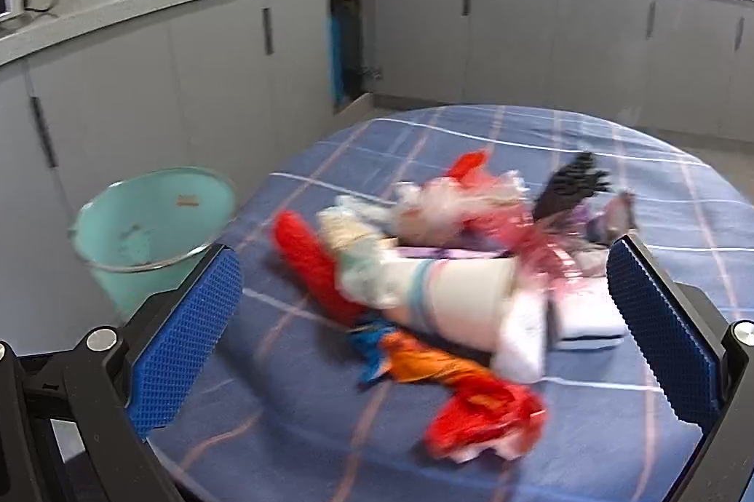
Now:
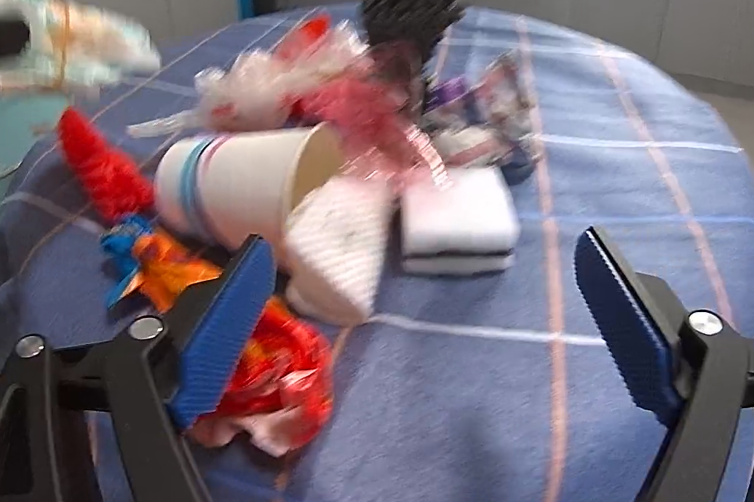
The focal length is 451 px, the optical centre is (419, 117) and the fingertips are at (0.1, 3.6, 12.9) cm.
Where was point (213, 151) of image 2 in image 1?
[436, 272]
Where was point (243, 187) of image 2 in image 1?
[465, 300]
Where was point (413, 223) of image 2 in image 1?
[566, 319]
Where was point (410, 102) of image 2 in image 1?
[560, 234]
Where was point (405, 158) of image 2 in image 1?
[560, 275]
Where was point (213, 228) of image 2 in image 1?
[437, 325]
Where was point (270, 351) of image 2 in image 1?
[501, 402]
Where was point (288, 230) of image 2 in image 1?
[499, 329]
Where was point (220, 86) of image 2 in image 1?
[411, 200]
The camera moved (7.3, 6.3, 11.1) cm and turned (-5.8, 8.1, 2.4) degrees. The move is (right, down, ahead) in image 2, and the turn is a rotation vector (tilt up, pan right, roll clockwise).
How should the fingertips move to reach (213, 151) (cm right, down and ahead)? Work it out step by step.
Match in image 1: (436, 272)
Lens distortion: too large to triangulate
Depth: about 20.4 cm
Right of the camera: about -10.1 cm
Down from the camera: about 1.7 cm
Offset = (right, down, depth) - fingertips = (-10.1, 1.7, 20.4) - (0.1, 3.6, 12.9) = (-10.2, -1.9, 7.5) cm
Is that point where the fingertips would close? no
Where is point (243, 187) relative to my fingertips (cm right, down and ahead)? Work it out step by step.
Match in image 1: (465, 300)
Lens distortion: too large to triangulate
Depth: about 18.8 cm
Right of the camera: about -7.8 cm
Down from the camera: about 3.1 cm
Offset = (right, down, depth) - fingertips = (-7.8, 3.1, 18.8) - (0.1, 3.6, 12.9) = (-7.9, -0.5, 5.9) cm
Is that point where the fingertips would close? no
